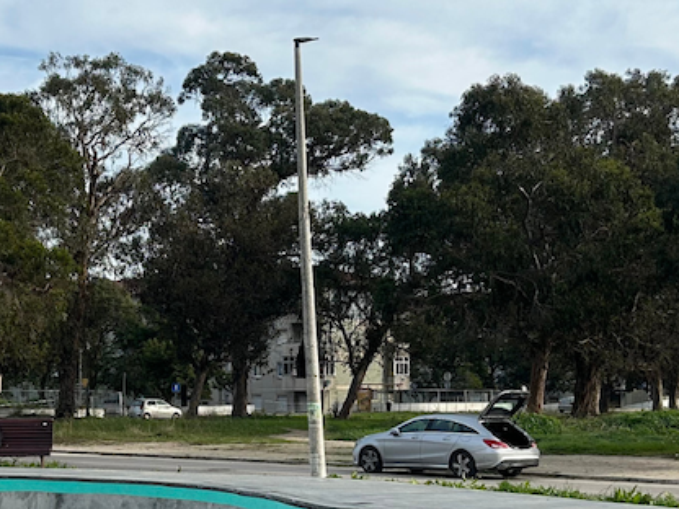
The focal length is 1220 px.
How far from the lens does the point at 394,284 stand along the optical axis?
181ft

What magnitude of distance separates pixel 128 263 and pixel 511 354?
2419 cm

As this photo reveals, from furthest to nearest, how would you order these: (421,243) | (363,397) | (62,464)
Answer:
(363,397), (421,243), (62,464)

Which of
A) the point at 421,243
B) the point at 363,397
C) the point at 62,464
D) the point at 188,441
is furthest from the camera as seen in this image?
the point at 363,397

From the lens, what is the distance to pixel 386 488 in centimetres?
1667

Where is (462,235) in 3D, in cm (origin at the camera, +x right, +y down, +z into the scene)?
(467, -70, 4870)

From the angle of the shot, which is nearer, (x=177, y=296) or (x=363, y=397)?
(x=177, y=296)

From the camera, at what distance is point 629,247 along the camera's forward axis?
4607 cm

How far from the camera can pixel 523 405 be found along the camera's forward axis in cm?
6736

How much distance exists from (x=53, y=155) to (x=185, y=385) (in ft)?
92.3

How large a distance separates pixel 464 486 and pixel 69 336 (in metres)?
37.9

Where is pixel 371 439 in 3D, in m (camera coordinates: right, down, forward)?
(0.68, 4.12, 27.27)

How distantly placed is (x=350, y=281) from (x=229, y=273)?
18.6 feet

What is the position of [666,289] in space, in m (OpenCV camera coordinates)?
(12.04, 1.37, 47.91)

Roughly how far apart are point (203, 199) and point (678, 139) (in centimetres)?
2148

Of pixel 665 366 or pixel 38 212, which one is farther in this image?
pixel 665 366

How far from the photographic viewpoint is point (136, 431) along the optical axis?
4461 centimetres

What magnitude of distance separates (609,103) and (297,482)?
3997cm

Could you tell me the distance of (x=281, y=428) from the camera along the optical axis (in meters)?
49.3

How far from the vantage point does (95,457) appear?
31639 millimetres

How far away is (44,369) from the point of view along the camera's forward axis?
6013 centimetres

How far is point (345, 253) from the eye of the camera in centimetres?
5715
